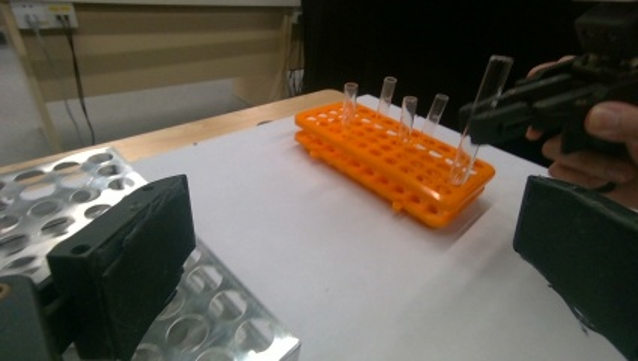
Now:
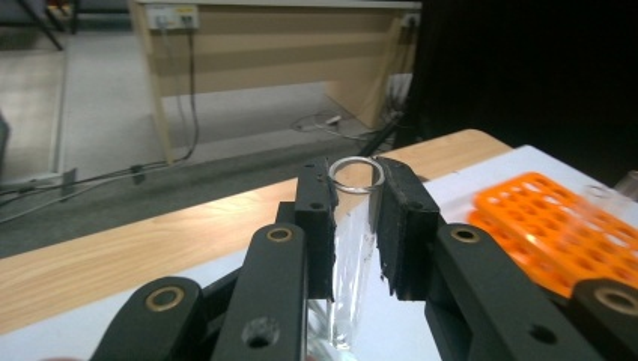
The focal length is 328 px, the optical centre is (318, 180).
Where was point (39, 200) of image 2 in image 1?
out of view
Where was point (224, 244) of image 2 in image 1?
hidden
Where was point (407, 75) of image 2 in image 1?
[304, 69]
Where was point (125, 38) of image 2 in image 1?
[0, 54]
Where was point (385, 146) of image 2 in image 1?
hidden
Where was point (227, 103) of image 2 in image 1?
[130, 110]
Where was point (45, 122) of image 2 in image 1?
out of view
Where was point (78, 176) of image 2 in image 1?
out of view
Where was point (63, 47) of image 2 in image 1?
out of view
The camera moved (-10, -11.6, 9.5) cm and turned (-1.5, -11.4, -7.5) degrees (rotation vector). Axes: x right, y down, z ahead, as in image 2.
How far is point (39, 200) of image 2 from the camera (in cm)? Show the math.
Same point in image 1: out of view, so can't triangulate
Depth by eye ≈ 128.3 cm
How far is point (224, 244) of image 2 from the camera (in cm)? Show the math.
Same point in image 1: hidden, so can't triangulate
Depth by eye ≈ 35.0 cm
